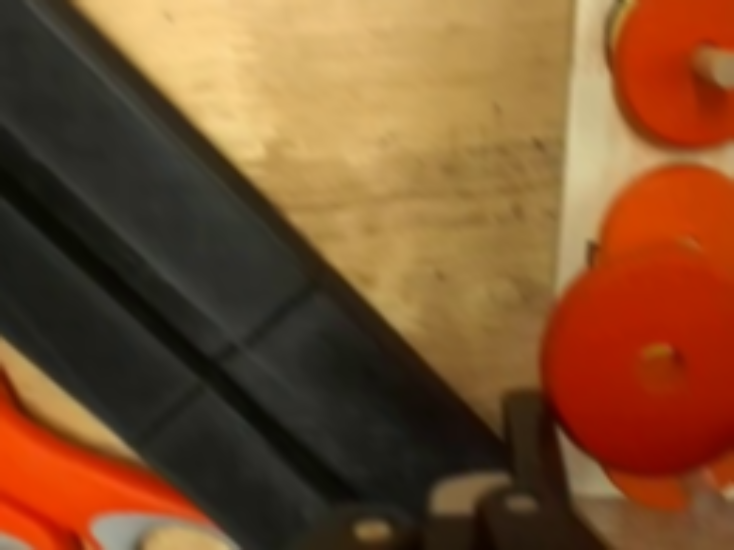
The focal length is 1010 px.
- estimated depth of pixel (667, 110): 8.3 in
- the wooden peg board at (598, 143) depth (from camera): 8.8 in
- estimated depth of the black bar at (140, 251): 9.2 in
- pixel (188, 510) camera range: 10.2 in
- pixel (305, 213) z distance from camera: 9.7 in
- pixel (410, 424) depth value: 9.5 in
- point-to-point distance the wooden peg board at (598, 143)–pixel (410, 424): 3.1 in
